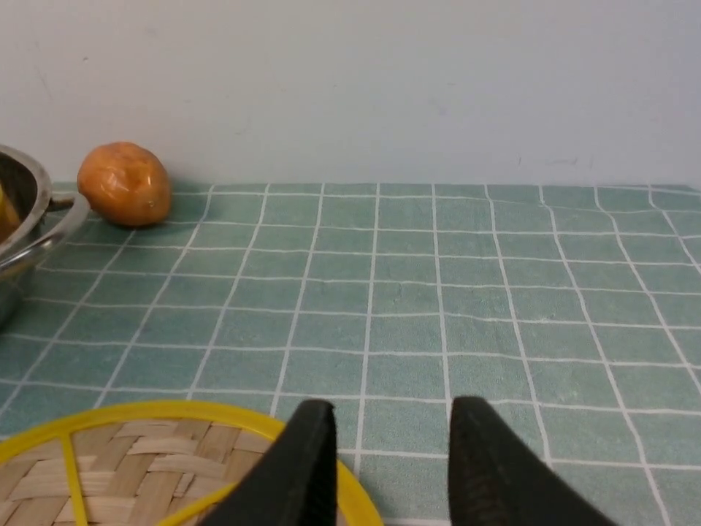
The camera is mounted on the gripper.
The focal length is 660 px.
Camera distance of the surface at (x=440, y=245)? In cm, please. 48.6 cm
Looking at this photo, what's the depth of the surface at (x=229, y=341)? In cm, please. 39.0 cm
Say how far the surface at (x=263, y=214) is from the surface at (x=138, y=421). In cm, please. 24.8 cm
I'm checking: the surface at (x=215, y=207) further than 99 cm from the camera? No
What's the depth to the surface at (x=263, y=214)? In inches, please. 20.9 in
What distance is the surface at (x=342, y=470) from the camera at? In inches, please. 11.2 in
